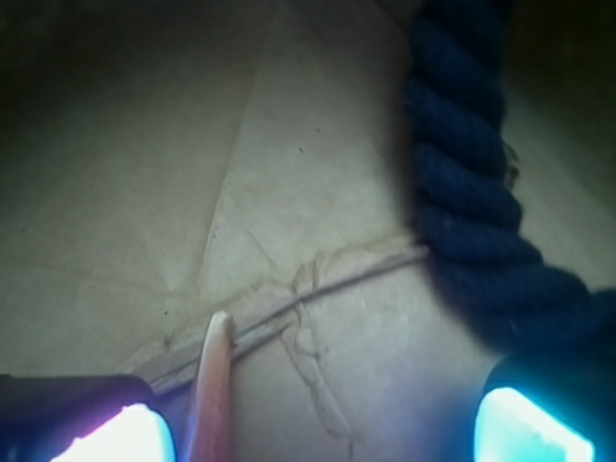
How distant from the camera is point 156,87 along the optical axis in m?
0.107

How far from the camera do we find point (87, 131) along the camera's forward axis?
10.1 centimetres

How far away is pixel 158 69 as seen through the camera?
0.353 feet

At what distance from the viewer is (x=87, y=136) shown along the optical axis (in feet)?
0.332

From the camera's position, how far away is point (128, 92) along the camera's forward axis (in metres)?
0.105

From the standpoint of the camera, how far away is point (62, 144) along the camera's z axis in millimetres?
100
